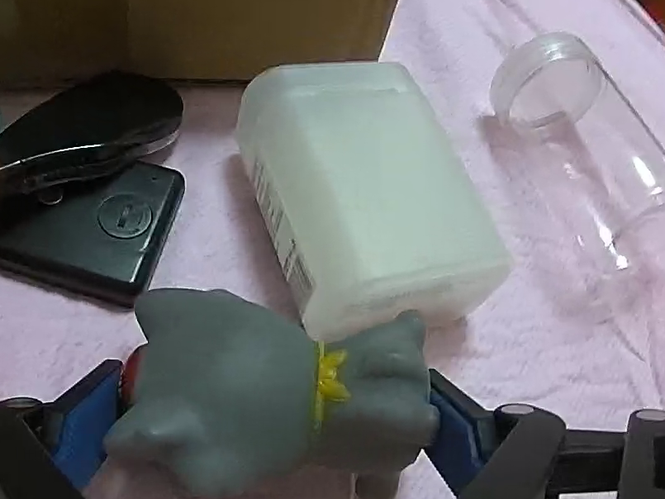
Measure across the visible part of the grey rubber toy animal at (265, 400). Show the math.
Real size: about 6.3 cm
Edges: (132, 386), (438, 419)
Size in pixels = sqrt((438 - 132)^2 + (419 - 386)^2) = 308 px
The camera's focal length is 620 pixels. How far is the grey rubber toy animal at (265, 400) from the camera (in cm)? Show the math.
Depth = focal length * real size / size in pixels = 620 * 6.3 / 308 = 12.7 cm
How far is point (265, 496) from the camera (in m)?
0.155
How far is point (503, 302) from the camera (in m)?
0.205
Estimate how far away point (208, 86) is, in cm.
23.7
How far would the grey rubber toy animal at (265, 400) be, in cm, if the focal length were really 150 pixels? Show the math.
Depth = focal length * real size / size in pixels = 150 * 6.3 / 308 = 3.1 cm
